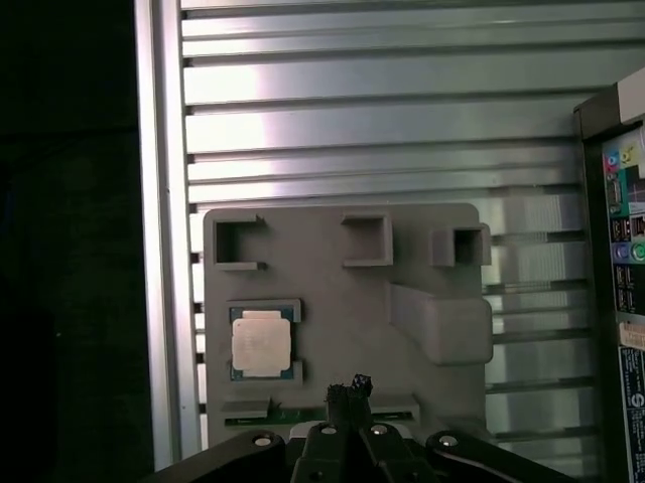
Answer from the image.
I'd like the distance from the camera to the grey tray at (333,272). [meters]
0.313 m
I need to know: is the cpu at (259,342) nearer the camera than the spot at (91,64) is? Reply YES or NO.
YES
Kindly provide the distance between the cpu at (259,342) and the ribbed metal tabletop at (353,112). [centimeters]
19.6 cm
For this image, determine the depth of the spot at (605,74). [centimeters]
32.7 cm
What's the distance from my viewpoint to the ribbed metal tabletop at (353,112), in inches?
12.8 in
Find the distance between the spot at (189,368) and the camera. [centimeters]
31.7 cm
